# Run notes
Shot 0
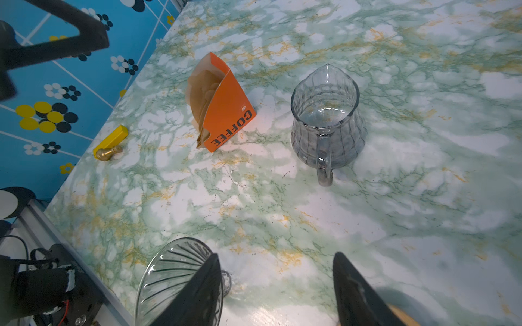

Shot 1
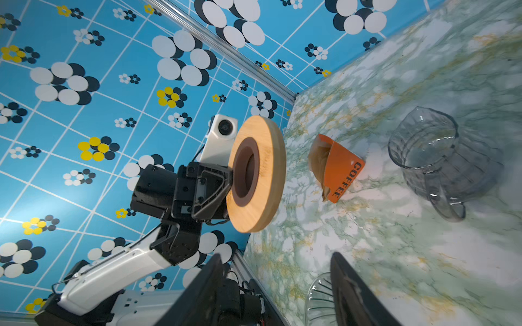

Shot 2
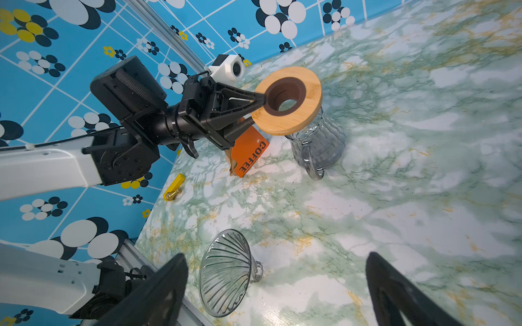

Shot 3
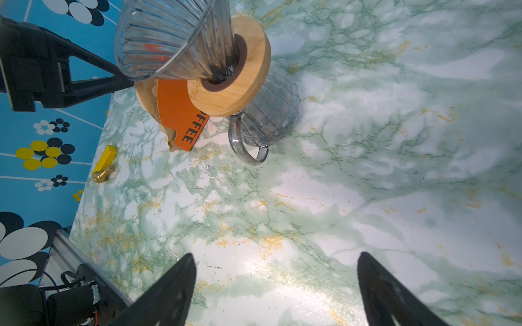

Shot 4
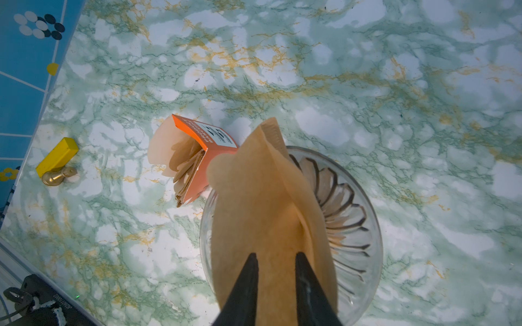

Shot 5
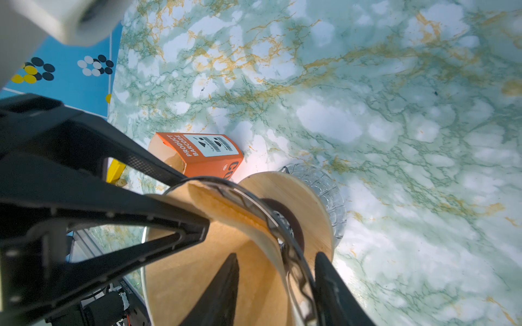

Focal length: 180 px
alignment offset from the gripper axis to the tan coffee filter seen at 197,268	left 2.0 inches / down 1.1 inches
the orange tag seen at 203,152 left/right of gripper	left
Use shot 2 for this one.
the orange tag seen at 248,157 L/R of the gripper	left
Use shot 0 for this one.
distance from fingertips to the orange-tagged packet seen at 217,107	9.1 inches
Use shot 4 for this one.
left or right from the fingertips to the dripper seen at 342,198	right
